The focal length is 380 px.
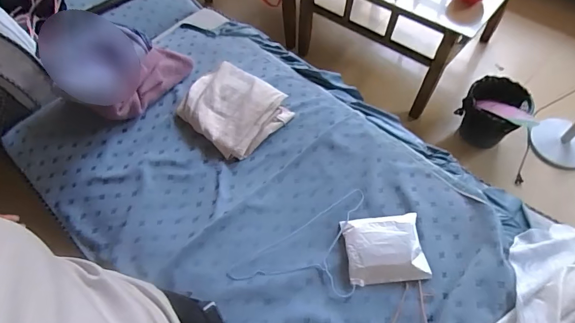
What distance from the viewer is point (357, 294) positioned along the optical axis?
89.5cm

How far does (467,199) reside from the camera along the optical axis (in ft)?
3.369

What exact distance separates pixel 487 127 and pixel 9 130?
71.39 inches

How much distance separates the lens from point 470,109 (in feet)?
5.319

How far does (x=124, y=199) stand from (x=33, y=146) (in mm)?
415

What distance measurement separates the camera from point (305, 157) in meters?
1.112

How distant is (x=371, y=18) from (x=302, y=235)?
174.7 cm

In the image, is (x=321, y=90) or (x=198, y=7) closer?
(x=321, y=90)

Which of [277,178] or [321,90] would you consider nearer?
[277,178]

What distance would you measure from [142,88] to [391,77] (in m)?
1.306

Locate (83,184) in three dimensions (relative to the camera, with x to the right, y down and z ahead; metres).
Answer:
(-0.599, 0.067, 1.116)

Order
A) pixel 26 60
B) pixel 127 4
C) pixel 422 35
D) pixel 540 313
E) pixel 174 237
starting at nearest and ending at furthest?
pixel 540 313, pixel 174 237, pixel 26 60, pixel 127 4, pixel 422 35

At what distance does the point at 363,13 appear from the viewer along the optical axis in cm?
224.5

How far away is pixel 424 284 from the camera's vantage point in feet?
2.934

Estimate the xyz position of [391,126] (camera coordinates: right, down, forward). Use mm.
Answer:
(323, -108, 1183)

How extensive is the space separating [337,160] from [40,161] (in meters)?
0.930

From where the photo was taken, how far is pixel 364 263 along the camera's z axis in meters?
0.914

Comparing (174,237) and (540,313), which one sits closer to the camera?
(540,313)

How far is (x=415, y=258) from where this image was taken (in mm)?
911

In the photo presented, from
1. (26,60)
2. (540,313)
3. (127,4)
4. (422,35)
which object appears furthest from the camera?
(422,35)

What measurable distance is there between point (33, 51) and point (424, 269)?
141.9 cm

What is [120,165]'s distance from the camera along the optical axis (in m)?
1.143

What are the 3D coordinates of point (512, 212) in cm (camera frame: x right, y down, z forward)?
(61.2, 14.0, 102.9)
